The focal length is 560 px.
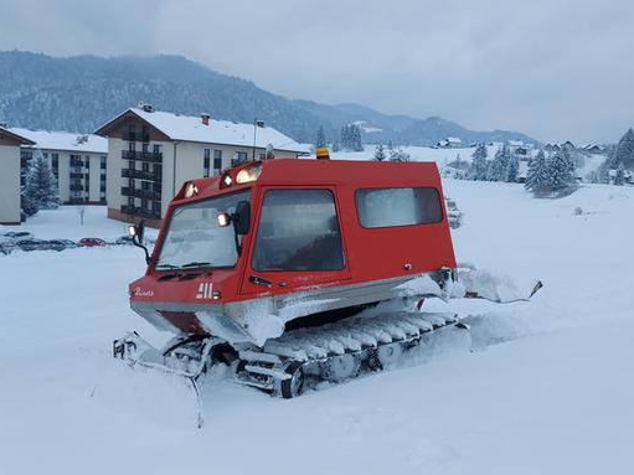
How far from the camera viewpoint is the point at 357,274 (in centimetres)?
695

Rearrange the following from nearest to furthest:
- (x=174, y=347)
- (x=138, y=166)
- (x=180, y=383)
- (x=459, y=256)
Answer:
(x=180, y=383) < (x=174, y=347) < (x=459, y=256) < (x=138, y=166)

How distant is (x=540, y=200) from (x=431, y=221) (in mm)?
74231

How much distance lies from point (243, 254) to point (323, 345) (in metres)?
1.42

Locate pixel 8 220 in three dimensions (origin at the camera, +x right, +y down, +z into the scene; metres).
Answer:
(-31.83, -1.80, 60.19)

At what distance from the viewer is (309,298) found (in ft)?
21.6

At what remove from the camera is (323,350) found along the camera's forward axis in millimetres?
6387

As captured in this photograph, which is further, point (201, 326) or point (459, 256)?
point (459, 256)

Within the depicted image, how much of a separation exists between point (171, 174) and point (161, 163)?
1977 millimetres

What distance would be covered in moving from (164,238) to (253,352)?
219 cm

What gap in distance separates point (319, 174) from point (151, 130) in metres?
55.0

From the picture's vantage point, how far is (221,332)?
628 cm

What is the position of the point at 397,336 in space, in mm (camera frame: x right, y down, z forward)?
(1029, 1265, 7057)

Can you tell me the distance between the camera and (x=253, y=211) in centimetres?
635

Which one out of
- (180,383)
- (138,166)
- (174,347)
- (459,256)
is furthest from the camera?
(138,166)

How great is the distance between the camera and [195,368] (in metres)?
6.56

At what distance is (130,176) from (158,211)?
5.61 metres

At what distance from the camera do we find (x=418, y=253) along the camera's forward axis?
25.5 feet

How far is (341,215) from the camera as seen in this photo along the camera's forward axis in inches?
273

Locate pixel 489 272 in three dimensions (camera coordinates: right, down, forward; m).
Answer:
(2.71, 0.55, 8.59)

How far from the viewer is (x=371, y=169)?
748cm

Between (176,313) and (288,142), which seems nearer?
(176,313)
